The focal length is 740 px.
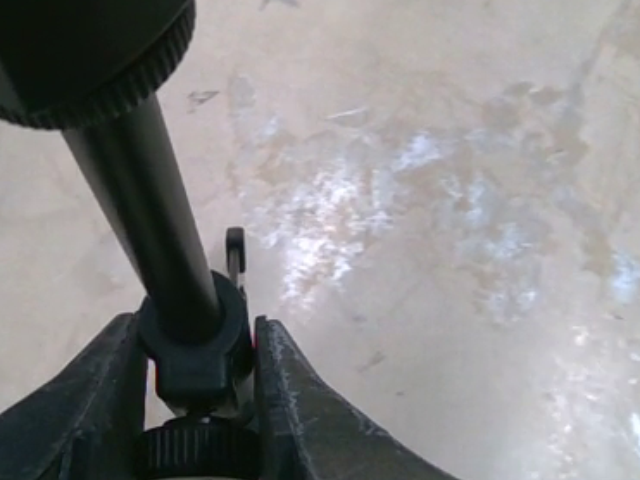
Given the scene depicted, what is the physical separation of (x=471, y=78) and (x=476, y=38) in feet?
0.08

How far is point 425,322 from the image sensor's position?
1.046 ft

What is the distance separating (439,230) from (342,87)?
0.09 m

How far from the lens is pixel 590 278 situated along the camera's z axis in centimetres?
33.2

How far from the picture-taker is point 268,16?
37.7 centimetres

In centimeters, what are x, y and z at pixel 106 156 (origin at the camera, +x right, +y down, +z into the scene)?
(-2.7, -1.0, 8.9)

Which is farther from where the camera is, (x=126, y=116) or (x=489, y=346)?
(x=489, y=346)

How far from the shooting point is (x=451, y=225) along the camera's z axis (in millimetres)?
337

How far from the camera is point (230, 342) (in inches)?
5.25

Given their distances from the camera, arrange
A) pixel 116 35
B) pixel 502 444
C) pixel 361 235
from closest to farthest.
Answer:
pixel 116 35
pixel 502 444
pixel 361 235

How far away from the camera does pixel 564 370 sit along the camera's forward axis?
1.032 ft

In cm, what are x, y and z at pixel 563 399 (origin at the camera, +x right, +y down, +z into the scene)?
(9.6, 6.4, 31.0)

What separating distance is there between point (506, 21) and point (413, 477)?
346 mm

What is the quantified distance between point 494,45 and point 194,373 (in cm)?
29.5

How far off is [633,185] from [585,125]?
0.117ft

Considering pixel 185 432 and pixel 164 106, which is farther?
pixel 164 106

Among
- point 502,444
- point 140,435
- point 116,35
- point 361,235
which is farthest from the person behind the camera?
point 361,235

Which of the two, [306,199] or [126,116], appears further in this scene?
[306,199]

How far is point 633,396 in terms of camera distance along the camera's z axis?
313 mm

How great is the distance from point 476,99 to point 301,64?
8.7 cm

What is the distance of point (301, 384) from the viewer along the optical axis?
0.351ft

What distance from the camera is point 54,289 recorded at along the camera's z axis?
0.31 meters

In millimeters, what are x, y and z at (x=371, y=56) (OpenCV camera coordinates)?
(25, -91, 371)
